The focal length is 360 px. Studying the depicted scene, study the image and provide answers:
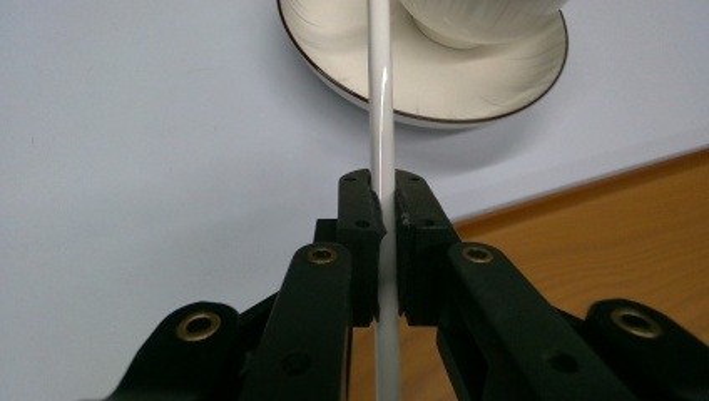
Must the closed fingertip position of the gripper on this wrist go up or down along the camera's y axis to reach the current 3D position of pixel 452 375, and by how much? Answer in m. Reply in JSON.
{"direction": "down", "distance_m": 0.034}

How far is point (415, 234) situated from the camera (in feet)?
0.268

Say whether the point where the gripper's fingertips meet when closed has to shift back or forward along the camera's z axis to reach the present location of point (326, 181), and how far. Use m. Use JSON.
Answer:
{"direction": "forward", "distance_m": 0.086}

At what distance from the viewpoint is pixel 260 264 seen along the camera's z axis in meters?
0.175

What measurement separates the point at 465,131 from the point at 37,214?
0.750ft

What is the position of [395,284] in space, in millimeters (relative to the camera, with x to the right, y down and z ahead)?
(10, 21, 92)

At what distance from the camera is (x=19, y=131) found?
0.188 metres

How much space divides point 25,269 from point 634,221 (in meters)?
0.311

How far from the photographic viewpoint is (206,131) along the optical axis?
20.1 cm

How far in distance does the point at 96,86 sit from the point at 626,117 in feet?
1.094

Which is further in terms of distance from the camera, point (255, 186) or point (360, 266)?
point (255, 186)

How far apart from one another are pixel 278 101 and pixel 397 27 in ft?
0.319

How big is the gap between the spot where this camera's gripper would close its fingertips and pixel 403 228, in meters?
0.025

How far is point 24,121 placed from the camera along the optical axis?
0.626ft

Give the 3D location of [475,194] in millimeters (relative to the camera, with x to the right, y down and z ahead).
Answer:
(68, -4, 205)

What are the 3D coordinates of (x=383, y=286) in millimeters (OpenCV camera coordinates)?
(7, 22, 92)

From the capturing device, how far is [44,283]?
16.0cm

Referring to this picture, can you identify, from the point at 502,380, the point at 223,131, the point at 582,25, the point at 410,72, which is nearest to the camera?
the point at 502,380

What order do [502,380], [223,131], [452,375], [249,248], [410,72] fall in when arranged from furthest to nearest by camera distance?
1. [410,72]
2. [223,131]
3. [249,248]
4. [452,375]
5. [502,380]

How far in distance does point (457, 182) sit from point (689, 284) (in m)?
0.135

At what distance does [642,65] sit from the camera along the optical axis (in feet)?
0.880

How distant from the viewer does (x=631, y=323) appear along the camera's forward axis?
61mm

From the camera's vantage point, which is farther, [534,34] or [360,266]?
[534,34]

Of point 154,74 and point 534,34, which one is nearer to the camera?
point 154,74

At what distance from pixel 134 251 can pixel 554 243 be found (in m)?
0.211

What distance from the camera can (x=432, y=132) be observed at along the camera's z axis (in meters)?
0.215

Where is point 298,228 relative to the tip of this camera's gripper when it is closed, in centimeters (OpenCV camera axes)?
(-3.8, 1.2, 7.3)
